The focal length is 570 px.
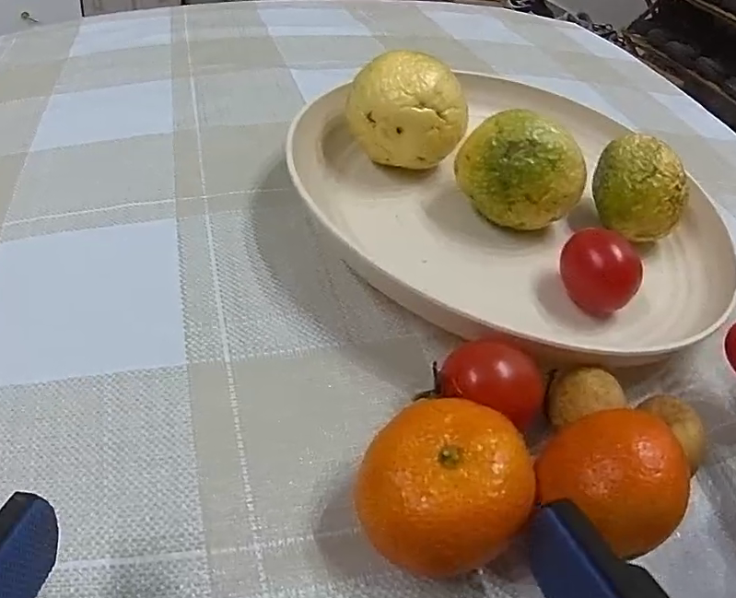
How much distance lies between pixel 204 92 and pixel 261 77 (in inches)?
1.55

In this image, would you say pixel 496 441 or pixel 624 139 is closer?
pixel 496 441

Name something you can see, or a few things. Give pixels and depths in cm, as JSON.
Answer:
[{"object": "cream plate", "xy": [499, 301], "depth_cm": 19.8}, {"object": "loose tomato", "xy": [495, 382], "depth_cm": 14.3}]

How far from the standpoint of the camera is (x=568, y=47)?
467 millimetres

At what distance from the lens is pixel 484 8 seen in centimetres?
51.5

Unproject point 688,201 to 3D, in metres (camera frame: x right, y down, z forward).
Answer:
(0.158, -0.049, 0.243)

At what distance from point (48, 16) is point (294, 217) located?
161.2 centimetres

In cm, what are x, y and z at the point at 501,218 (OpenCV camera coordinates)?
(5.2, -3.1, 21.6)

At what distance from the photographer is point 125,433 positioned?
0.144 m

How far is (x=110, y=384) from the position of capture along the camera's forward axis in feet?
0.509

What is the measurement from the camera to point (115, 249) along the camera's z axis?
198 millimetres

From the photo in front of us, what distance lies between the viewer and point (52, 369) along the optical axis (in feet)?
0.510

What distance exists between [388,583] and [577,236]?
0.434 feet

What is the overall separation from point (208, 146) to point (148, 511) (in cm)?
18.2

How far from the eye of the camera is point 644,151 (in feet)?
0.696

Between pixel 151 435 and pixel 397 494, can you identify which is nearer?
pixel 397 494

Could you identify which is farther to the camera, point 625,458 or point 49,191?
point 49,191

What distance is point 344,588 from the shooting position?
123mm
